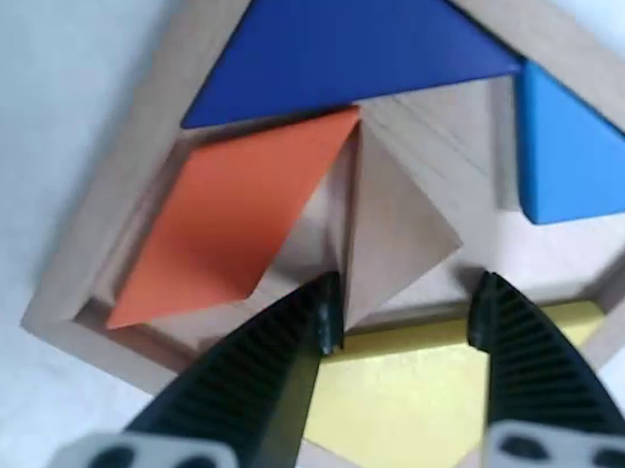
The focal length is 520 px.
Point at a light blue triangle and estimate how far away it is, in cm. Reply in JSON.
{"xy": [579, 160], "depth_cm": 10.9}
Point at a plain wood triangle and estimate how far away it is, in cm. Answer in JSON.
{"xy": [389, 234], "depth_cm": 11.8}
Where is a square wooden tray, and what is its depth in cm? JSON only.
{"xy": [114, 244], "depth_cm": 11.8}
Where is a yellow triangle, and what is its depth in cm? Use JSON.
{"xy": [389, 394], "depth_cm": 13.1}
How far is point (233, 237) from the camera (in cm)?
11.5
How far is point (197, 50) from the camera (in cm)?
10.2
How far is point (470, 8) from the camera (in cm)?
10.3
